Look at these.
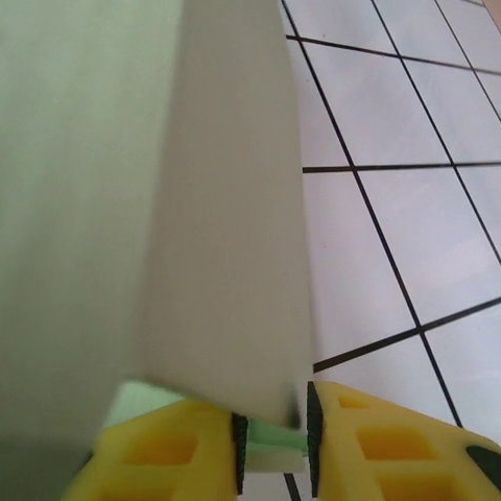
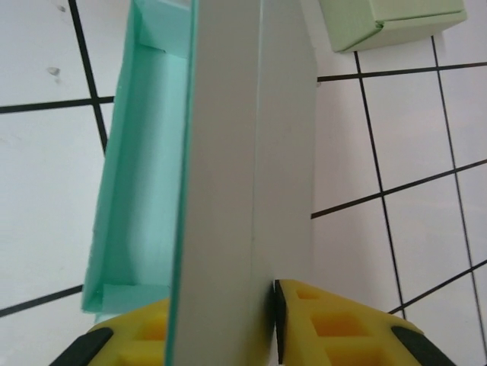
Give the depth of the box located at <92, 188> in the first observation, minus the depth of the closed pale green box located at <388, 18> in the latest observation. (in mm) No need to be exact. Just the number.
-73
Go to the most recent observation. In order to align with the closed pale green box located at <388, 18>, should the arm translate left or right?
right
